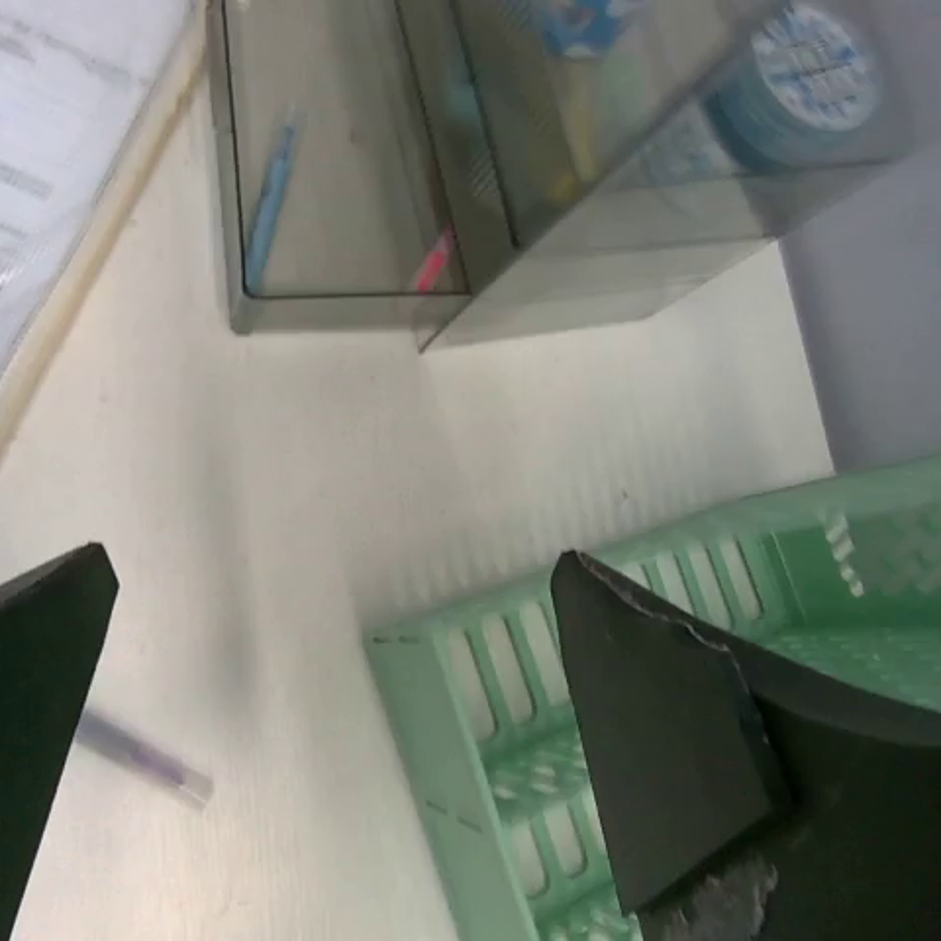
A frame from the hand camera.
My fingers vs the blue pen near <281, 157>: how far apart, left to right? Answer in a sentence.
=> Compared with the fingertips, the blue pen near <281, 157> sits off to the side by 1.5 in to the left.
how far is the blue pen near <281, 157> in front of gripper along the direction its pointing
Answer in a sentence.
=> Looking down the gripper's axis, the fingertips are behind the blue pen near <281, 157> by 12.0 in.
